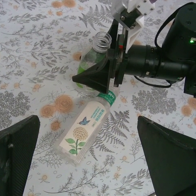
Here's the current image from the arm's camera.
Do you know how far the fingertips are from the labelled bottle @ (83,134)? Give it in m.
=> 0.163 m.
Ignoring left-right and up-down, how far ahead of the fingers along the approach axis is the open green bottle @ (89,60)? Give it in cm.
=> 18.5 cm.
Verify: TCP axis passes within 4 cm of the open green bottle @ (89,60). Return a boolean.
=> False
